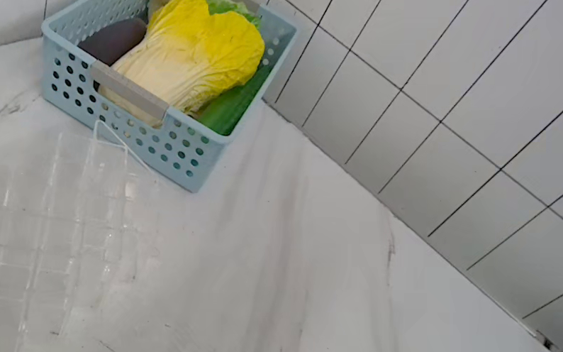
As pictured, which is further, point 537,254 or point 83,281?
point 537,254

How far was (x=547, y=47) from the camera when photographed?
21.77 inches

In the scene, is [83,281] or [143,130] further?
[143,130]

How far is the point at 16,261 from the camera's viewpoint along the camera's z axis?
33.4 centimetres

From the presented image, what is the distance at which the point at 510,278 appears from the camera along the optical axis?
660 mm

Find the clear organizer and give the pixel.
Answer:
(34, 245)

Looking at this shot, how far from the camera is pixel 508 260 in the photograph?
2.143 feet

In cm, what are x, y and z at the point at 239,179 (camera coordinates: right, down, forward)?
(-4.9, 0.4, 52.3)

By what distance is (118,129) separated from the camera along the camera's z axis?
45.5 centimetres

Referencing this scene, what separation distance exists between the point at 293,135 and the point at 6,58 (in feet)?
1.151

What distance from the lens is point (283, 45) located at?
638mm

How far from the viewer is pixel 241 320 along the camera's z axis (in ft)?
1.353

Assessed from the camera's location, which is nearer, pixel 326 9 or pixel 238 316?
pixel 238 316

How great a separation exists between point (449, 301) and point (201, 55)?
36.2 cm

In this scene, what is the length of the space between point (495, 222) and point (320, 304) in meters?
0.281

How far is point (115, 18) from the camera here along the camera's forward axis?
0.560m

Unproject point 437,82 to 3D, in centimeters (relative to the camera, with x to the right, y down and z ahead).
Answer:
(17.3, -10.4, 61.8)

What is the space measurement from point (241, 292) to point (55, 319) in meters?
0.165
